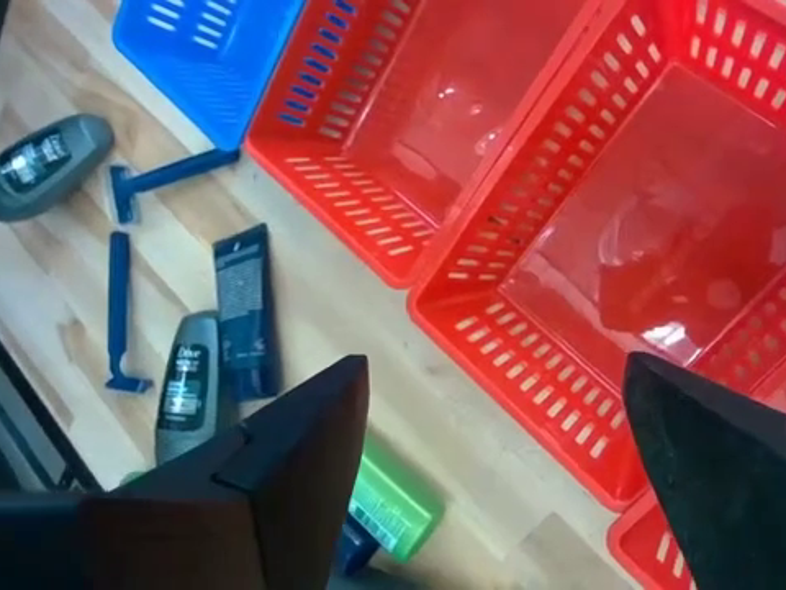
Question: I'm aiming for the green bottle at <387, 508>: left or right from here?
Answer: left

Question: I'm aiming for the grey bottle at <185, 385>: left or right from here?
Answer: left

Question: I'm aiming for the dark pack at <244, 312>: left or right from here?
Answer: left

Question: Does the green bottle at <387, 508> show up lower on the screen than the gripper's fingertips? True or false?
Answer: true

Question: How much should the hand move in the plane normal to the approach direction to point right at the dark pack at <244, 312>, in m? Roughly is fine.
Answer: left by 0.14 m and down by 0.06 m

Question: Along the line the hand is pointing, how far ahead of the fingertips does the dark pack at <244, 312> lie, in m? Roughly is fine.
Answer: 0.19 m

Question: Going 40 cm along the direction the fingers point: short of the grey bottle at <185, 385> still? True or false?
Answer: false

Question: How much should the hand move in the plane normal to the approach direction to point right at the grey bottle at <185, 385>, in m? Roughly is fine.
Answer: left by 0.17 m and down by 0.11 m

